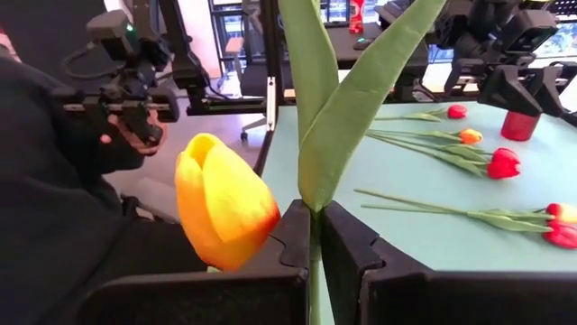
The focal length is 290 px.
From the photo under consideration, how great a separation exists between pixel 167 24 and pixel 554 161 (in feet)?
2.970

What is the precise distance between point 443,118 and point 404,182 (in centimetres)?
31.1

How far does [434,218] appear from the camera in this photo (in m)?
0.485

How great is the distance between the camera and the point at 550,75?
39.7 centimetres

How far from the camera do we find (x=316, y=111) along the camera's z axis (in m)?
0.101

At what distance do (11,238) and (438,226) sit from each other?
672 millimetres

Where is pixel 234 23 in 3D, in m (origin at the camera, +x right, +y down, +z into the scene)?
(-0.669, -1.552, 3.264)

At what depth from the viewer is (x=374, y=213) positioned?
0.502m

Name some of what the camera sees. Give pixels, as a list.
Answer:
- orange-yellow tulip [221,212]

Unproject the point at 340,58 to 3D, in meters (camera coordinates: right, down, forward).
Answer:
(0.172, -0.389, 1.092)

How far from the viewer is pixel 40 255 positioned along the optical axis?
1.548 feet

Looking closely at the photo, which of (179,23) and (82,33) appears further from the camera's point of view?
(82,33)

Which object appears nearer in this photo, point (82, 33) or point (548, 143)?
point (548, 143)

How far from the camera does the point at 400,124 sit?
0.752 m

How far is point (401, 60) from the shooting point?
99 mm

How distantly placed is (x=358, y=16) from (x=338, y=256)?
1.497 meters

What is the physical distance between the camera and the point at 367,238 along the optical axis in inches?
2.89

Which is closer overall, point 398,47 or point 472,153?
point 398,47
